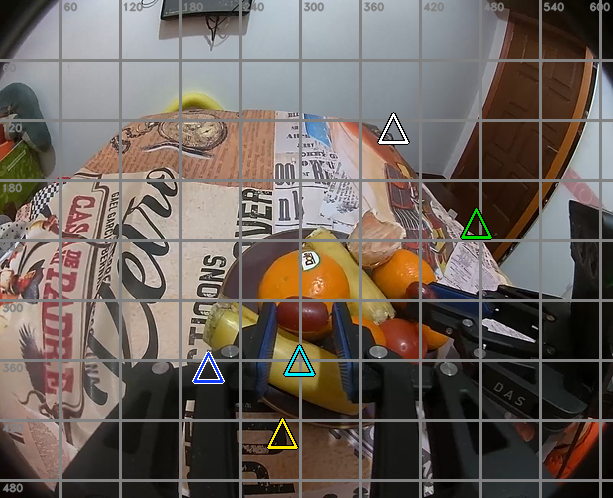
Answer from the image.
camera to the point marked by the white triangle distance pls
1394 millimetres, roughly.

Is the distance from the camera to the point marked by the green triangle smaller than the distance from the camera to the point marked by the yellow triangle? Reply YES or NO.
NO

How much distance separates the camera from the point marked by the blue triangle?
It's about 66 millimetres away.

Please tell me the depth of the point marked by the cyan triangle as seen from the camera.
It's roughly 121 millimetres from the lens.

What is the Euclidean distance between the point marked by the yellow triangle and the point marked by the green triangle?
They're about 2107 millimetres apart.

